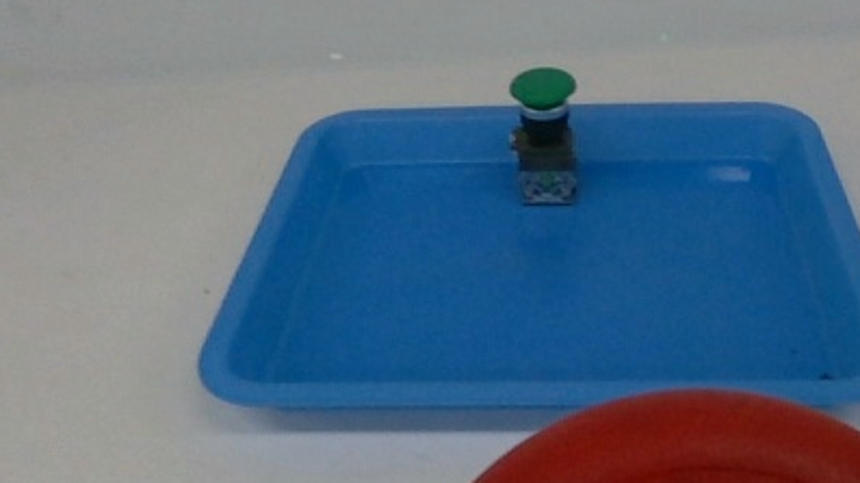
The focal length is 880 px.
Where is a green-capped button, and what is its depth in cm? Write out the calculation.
Position in the image: (540, 89)
Endpoints: (510, 88), (575, 88)
Apparent size = 575 − 510 = 65 px
Actual size ≈ 3.6 cm
Depth = focal length × actual size / apparent size = 880 × 3.6 / 65 = 48.7 cm
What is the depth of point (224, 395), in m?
0.385
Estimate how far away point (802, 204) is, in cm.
50.5
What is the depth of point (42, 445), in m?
0.409
